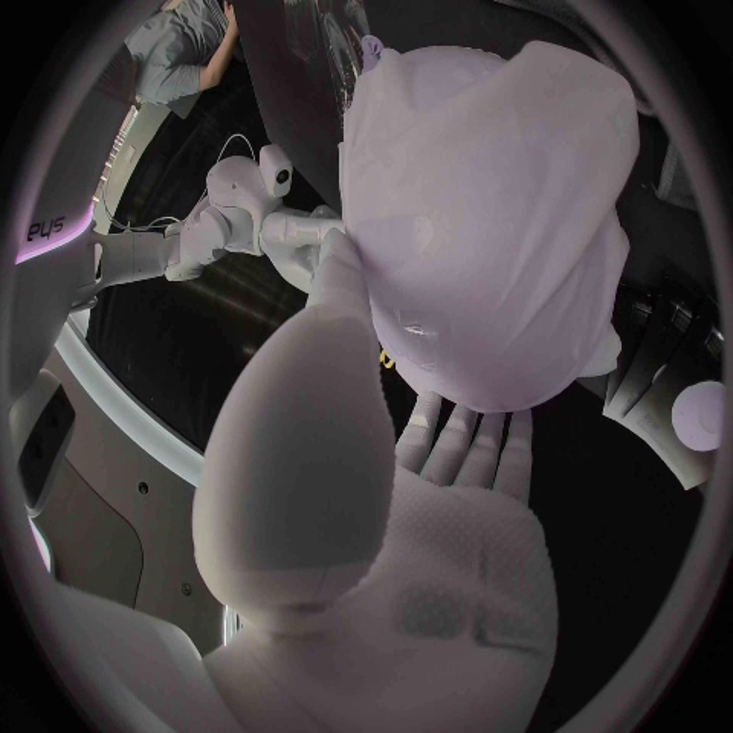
Query: The surface at 193,439 and the surface at 216,361: distance (mm)?
Result: About 583 mm
Query: From the viewpoint of this shot, is the surface at 216,361 under 1500 mm away? (yes/no)
Result: Yes
Query: Range to the surface at 193,439 (mm)?
Result: About 1151 mm
Query: depth from camera for the surface at 222,373
Use mm.
Result: About 1077 mm
